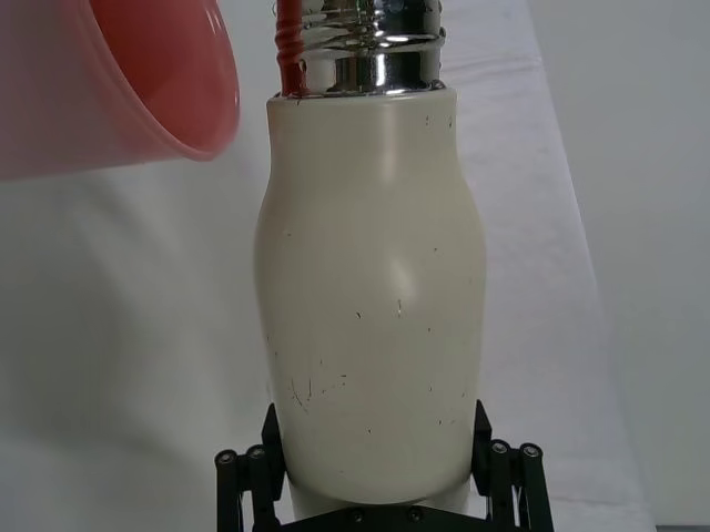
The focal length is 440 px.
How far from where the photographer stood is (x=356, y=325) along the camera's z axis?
4.37 inches

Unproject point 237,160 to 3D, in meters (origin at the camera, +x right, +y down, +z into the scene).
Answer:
(-0.091, -0.085, 0.329)

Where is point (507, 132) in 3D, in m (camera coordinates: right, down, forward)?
(0.193, -0.183, 0.565)

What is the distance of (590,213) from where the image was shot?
1.724ft

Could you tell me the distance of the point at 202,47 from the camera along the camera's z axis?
0.450ft

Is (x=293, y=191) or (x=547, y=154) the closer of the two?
(x=293, y=191)

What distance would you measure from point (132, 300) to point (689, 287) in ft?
1.811

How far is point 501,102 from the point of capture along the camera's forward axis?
577mm

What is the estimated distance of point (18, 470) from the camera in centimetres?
14.0

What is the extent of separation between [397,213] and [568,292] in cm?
46.0

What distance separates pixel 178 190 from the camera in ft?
0.815

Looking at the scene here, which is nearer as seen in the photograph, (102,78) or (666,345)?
(102,78)

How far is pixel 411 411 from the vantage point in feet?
0.407

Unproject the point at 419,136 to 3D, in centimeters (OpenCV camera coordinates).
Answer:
(1.4, -3.1, 10.1)

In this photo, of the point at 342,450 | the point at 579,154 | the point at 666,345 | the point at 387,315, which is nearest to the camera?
the point at 387,315

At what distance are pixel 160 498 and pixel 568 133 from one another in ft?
1.891

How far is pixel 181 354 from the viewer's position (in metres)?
0.230

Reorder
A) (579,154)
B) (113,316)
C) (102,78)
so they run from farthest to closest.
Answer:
1. (579,154)
2. (113,316)
3. (102,78)

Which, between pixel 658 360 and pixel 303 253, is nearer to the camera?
pixel 303 253

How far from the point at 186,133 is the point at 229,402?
7.31 inches

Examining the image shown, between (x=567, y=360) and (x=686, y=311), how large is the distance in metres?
0.143

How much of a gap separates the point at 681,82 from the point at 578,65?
12.3cm

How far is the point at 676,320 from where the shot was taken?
480mm
